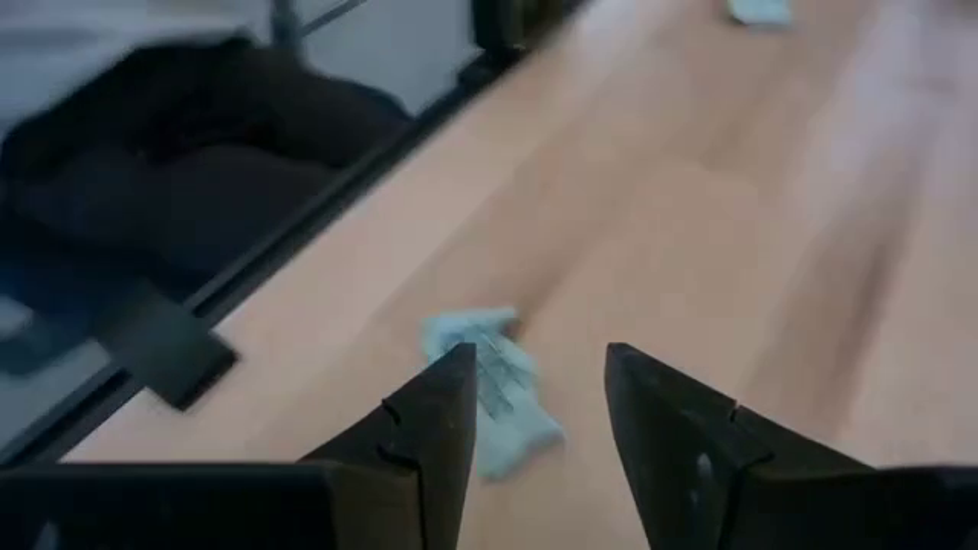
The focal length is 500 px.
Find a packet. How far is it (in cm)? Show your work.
Pixel: (492, 387)
Edges: (460, 313), (522, 464)
Size in the image = √((522 - 460)² + (464 - 313)²) = 163 px
Real size ≈ 5.4 cm
Distance = focal length · real size / size in the image = 500 · 5.4 / 163 = 16.6 cm
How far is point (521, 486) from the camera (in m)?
0.138
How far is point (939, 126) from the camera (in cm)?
21.4
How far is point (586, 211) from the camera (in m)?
0.199
